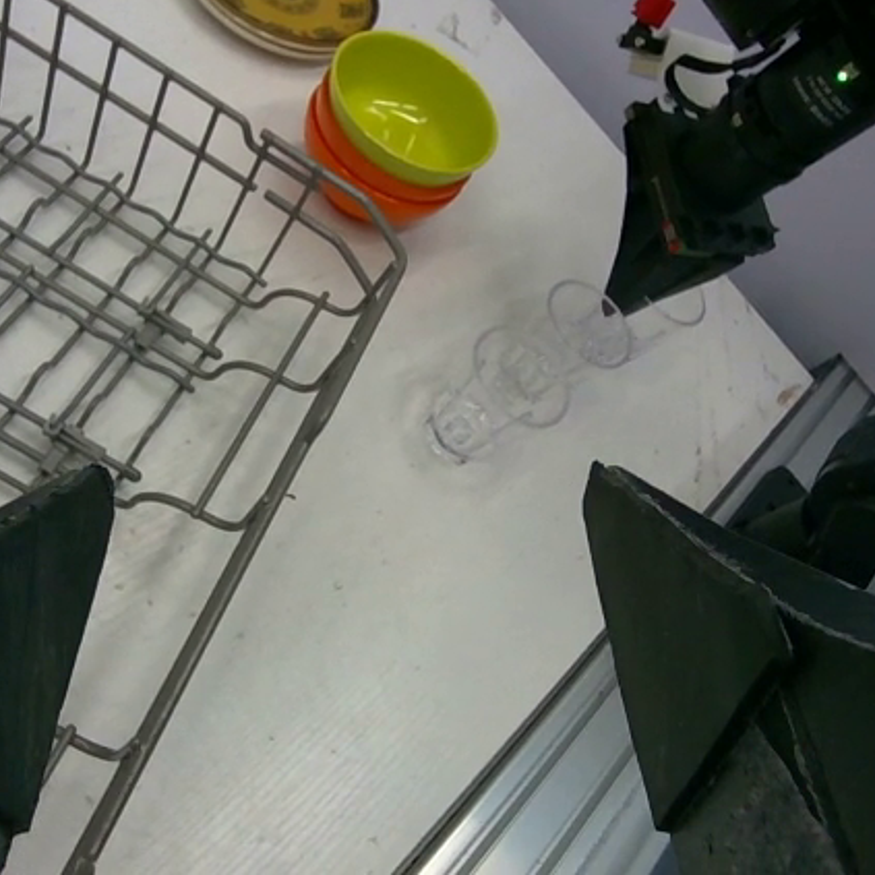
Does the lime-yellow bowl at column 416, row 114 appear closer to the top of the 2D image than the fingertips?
Yes.
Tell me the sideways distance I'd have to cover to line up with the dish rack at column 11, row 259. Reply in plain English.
Roughly 18.0 centimeters left.
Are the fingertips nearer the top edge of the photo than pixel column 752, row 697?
Yes.
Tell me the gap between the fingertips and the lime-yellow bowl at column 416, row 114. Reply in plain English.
Roughly 44.5 centimeters.
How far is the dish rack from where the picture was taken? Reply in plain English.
I'd say 40.8 centimeters.
